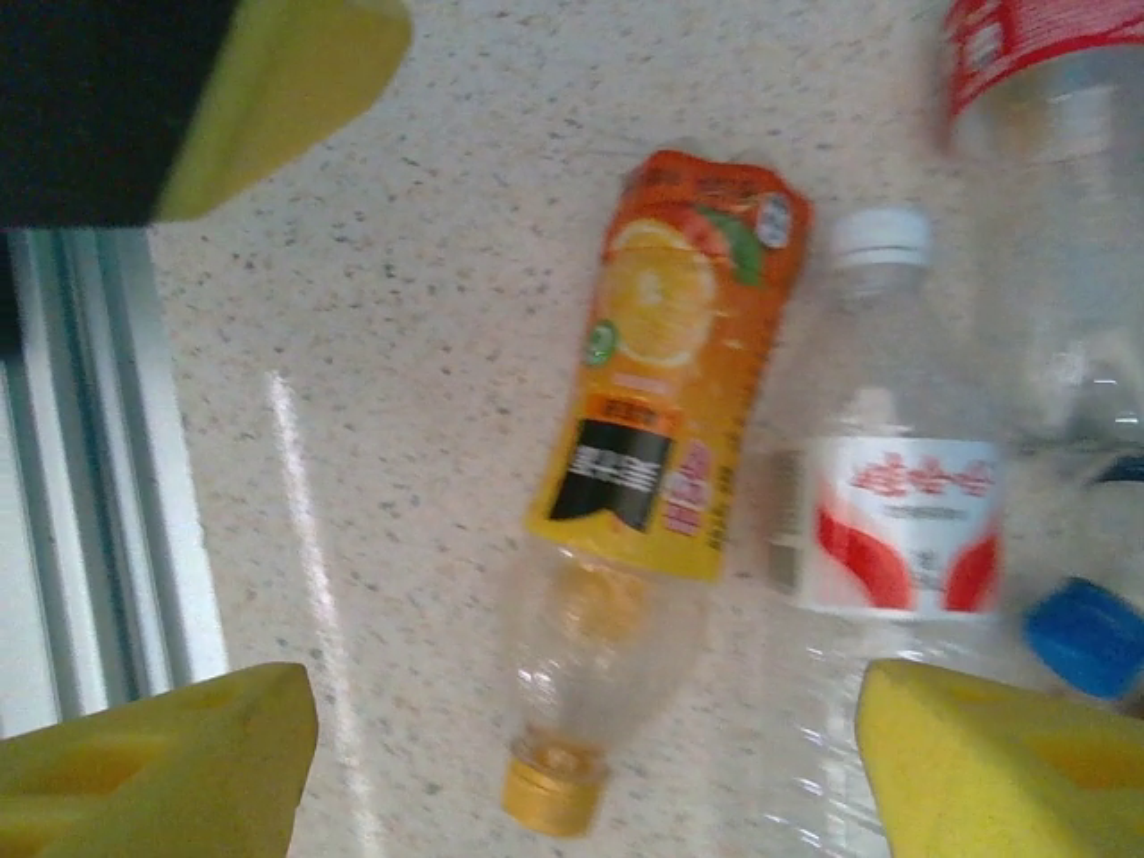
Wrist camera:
* **the white cap at pixel (871,236) len:** 1.1 inches
* **the white cap at pixel (871,236) width (real):** 0.6 inches
